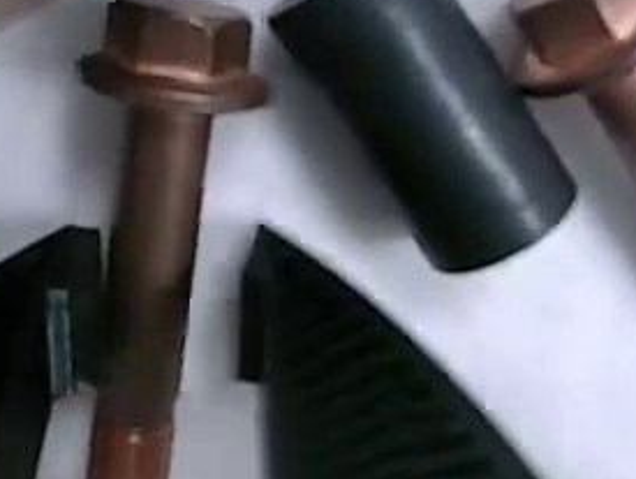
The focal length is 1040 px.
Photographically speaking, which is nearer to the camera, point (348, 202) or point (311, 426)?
point (311, 426)

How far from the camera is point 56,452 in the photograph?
0.424 feet

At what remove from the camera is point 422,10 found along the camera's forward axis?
0.106 metres

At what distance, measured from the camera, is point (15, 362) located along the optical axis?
0.106 meters

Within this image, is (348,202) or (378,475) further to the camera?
(348,202)

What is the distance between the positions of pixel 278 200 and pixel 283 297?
0.041 ft

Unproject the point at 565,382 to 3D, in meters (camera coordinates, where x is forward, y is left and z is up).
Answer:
(0.134, -0.029, -0.017)

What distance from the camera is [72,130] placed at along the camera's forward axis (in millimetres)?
120

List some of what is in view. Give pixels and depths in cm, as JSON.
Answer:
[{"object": "copper bolt", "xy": [151, 230], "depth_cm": 11.7}, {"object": "loose sleeve", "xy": [424, 102], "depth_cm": 10.8}]

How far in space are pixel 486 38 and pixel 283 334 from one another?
4.1 centimetres

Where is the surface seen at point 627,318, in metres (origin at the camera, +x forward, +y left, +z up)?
(0.132, -0.036, -0.009)

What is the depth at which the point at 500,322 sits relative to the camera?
0.131 m

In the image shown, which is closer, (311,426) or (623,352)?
(311,426)

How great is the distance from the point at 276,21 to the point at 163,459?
55 mm

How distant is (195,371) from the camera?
0.129 m

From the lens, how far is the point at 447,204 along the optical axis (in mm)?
112

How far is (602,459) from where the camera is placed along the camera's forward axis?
136 millimetres
